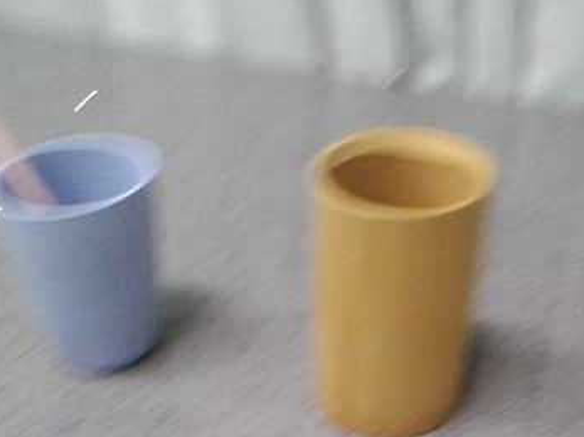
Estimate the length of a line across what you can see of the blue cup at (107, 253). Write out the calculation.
Actual size ≈ 12.0 cm
Edge pixels: (52, 142), (153, 344)
Size in the image = √((153 − 52)² + (344 − 142)²) = 226 px
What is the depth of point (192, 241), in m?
0.57
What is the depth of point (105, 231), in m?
0.40
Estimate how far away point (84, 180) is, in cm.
45.4
